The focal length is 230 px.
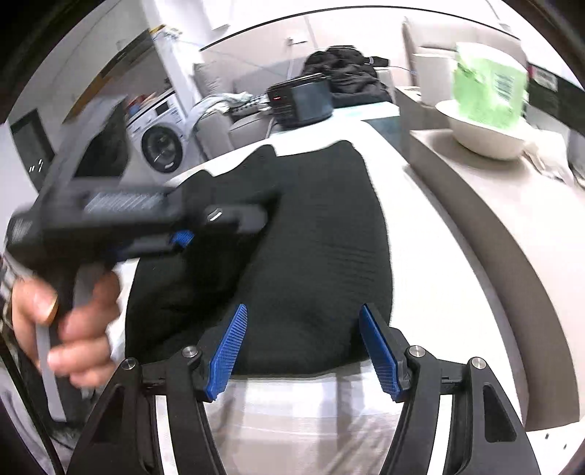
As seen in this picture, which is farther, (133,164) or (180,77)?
(133,164)

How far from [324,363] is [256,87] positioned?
2330mm

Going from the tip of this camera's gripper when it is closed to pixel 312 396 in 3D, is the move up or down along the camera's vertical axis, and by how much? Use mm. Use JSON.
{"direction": "down", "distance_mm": 64}

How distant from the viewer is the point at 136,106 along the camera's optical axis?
1.44m

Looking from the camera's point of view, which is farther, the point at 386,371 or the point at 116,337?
the point at 116,337

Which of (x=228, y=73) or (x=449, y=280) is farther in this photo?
(x=228, y=73)

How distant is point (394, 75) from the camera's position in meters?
1.25

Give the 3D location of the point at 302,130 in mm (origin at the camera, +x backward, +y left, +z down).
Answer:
(-528, -5, -316)

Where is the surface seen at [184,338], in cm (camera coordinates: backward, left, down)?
(-17.0, 10.4, 7.8)

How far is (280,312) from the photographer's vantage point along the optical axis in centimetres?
15.3

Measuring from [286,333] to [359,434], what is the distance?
8.7cm

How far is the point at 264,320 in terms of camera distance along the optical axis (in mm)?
153

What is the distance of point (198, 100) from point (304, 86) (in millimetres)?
1357

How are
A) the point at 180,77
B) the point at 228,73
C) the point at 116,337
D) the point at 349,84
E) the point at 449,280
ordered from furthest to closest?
the point at 228,73
the point at 180,77
the point at 349,84
the point at 116,337
the point at 449,280

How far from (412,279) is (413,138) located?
18.7 centimetres

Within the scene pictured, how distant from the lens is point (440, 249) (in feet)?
0.59

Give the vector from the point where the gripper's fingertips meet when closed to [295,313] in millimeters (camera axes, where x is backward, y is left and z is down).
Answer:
(-20, 5, 6)

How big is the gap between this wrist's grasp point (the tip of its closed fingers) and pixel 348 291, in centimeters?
3.8

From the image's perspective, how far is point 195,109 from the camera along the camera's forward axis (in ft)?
4.30

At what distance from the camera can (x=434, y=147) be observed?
0.20 meters

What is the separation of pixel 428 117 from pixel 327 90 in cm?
60.2

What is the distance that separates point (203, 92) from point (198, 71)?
21.9 centimetres

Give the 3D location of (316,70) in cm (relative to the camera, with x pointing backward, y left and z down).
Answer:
(-101.0, -8.9, -106.8)

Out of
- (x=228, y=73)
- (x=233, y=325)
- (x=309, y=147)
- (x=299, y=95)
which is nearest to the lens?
(x=233, y=325)

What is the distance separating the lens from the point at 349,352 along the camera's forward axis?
0.13m

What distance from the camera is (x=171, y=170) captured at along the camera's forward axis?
5.936ft

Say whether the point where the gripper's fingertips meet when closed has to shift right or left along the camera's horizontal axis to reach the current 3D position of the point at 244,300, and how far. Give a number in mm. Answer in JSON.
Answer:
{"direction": "left", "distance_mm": 45}
